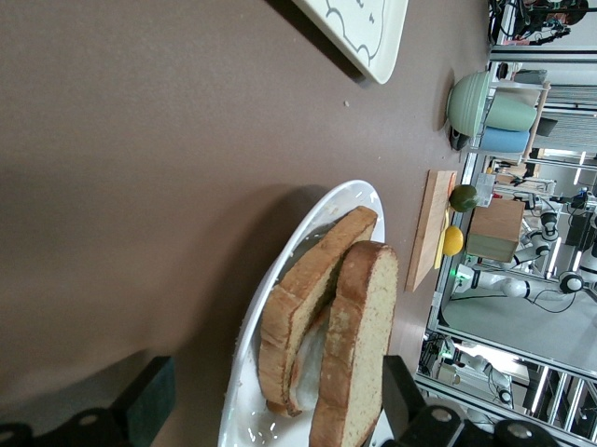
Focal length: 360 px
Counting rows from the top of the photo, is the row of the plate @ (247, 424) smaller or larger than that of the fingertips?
larger
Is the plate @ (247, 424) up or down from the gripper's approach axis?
down
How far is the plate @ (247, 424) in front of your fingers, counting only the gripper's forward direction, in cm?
about 5.1cm
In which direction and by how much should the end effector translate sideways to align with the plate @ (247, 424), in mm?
left: 23mm
